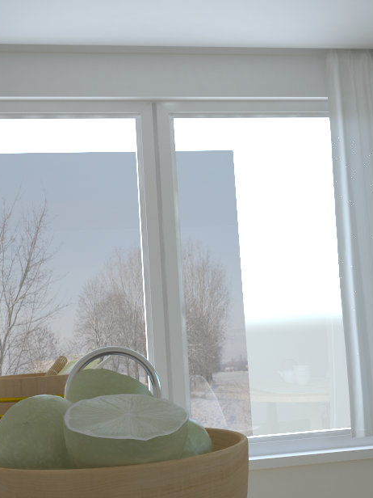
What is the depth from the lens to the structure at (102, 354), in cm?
106.6
